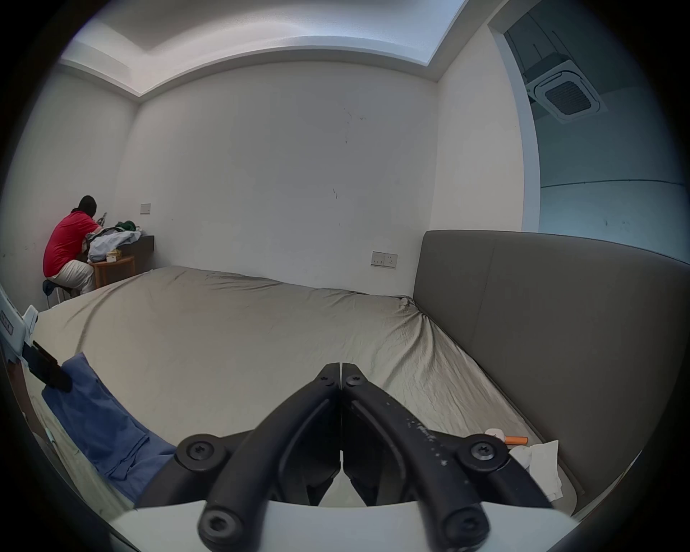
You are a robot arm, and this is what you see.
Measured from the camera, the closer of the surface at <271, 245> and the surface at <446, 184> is the surface at <446, 184>.
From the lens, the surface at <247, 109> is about 111.3 centimeters away.
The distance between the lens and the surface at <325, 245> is 135.4 centimeters.
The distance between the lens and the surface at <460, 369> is 59.6 centimeters.
